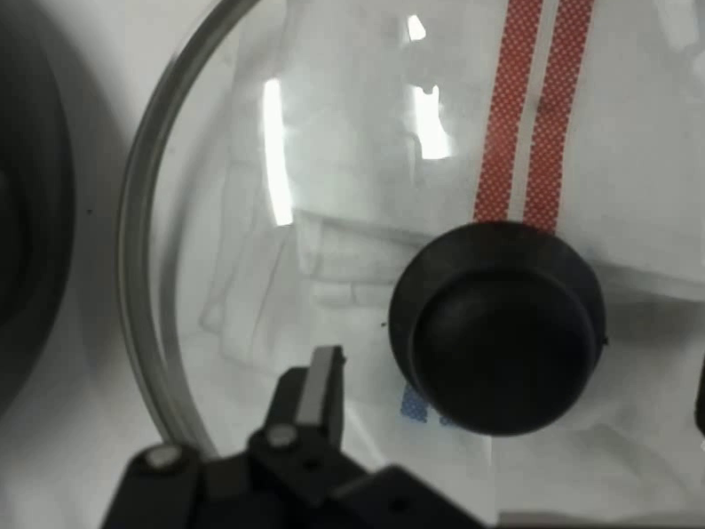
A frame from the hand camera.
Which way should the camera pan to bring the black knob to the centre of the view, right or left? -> right
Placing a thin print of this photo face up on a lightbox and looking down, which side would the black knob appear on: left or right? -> right
